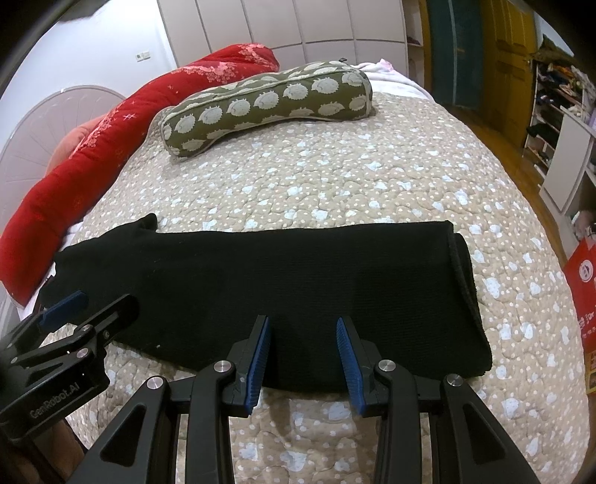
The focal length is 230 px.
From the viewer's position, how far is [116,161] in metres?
0.411

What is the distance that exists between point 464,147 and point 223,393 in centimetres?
37.1

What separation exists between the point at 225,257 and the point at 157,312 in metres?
0.073

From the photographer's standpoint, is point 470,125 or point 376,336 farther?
point 470,125

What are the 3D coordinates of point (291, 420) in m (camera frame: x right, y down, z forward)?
(-0.004, 0.089, 0.109)

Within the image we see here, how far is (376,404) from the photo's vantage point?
62 mm

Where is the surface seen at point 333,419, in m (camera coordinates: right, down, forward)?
(0.019, 0.086, 0.106)

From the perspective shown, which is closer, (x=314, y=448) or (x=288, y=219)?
(x=314, y=448)

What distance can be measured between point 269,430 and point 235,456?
2.9cm

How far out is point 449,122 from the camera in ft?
1.015

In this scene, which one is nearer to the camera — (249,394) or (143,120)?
(249,394)

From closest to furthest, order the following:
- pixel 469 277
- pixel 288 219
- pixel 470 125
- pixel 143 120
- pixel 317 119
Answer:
pixel 469 277
pixel 288 219
pixel 317 119
pixel 143 120
pixel 470 125

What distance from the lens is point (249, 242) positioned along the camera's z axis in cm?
17.5

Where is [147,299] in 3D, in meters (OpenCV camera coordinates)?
(-0.130, 0.030, 0.164)

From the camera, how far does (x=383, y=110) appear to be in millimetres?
362

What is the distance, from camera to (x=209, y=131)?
33.4 centimetres

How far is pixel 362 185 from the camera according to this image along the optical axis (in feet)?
0.707

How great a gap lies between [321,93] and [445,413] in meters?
0.401

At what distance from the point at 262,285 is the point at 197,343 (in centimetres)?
6.2

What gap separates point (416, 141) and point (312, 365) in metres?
0.307

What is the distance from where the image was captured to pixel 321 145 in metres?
0.288

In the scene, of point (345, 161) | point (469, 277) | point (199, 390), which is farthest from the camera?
point (345, 161)

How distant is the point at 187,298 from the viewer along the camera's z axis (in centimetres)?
16.0
